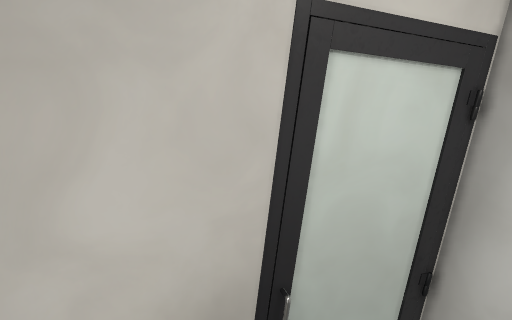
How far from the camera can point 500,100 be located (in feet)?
4.114

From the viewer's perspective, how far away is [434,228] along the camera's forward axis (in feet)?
4.641

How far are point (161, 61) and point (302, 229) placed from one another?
2.261ft

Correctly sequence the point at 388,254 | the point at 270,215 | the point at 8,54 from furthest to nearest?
the point at 388,254
the point at 270,215
the point at 8,54

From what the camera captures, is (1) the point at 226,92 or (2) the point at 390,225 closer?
(1) the point at 226,92

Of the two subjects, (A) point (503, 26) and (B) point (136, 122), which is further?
(A) point (503, 26)

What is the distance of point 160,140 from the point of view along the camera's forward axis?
0.920 m

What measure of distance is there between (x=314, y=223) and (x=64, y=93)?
82.9 cm

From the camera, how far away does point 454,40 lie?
1.180m

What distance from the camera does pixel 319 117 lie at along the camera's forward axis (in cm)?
108.5

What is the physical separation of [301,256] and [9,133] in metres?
0.913

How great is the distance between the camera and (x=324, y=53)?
3.328 feet

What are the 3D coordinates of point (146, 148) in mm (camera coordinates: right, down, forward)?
(-282, -30, 913)

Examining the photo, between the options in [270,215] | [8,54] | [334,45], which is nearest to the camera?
[8,54]

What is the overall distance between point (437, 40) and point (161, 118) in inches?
35.81

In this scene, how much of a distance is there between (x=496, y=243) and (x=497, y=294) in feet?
0.593

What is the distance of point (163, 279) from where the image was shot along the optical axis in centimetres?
104.0

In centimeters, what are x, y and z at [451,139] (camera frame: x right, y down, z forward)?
(71.9, -7.5, 130.5)

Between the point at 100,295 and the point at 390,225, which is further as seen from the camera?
the point at 390,225

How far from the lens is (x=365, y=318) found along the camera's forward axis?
1.438m

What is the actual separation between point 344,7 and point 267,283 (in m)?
0.887

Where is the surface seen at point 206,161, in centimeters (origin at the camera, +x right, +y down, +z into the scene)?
(-13.7, 0.4, 98.4)

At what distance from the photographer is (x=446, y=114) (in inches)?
50.29
